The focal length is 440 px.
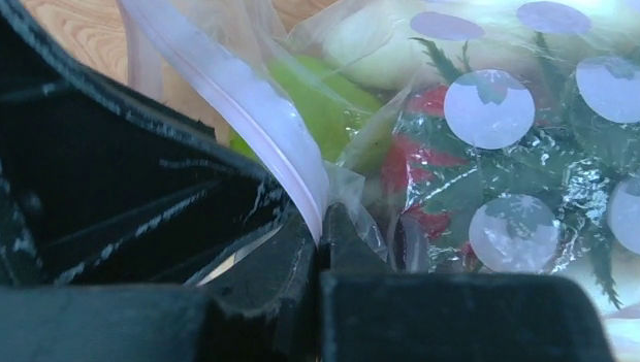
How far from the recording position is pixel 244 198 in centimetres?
13.9

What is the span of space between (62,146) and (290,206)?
0.072 metres

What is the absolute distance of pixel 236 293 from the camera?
7.7 centimetres

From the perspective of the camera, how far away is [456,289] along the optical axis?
0.112 ft

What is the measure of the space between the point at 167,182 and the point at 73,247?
1.03 inches

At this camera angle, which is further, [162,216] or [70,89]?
[162,216]

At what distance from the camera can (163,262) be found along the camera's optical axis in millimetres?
123

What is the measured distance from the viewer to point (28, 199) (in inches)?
3.74

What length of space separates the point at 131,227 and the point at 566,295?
0.104 meters

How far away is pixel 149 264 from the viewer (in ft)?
0.393

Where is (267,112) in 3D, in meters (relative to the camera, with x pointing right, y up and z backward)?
(-0.015, 0.020, -0.127)

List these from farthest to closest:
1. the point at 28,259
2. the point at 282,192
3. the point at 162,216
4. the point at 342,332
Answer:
the point at 282,192, the point at 162,216, the point at 28,259, the point at 342,332

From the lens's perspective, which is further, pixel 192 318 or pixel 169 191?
pixel 169 191

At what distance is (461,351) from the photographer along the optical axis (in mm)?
31

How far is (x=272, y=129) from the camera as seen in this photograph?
0.126 metres

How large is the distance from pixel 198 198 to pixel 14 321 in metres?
0.094

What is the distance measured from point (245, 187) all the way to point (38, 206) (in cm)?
5.5

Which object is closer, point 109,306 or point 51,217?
point 109,306

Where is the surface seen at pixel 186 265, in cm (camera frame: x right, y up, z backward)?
(-3.8, -2.4, -13.0)

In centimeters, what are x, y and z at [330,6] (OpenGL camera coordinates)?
(0.6, 9.7, -24.0)

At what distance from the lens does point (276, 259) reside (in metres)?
0.096

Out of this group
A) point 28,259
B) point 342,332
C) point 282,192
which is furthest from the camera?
point 282,192
